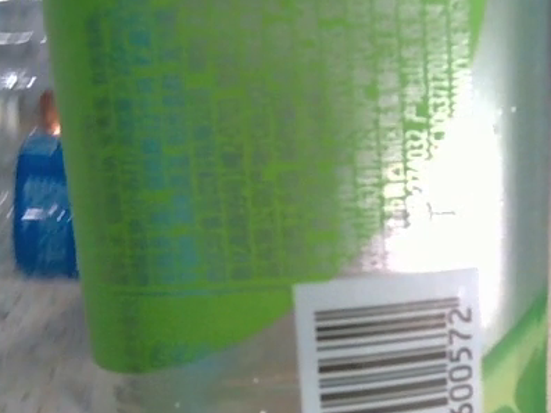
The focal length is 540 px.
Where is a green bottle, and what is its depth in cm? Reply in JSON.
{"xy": [304, 110], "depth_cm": 5.1}
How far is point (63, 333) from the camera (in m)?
0.24
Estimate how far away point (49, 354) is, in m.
0.24
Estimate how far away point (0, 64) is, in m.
0.25
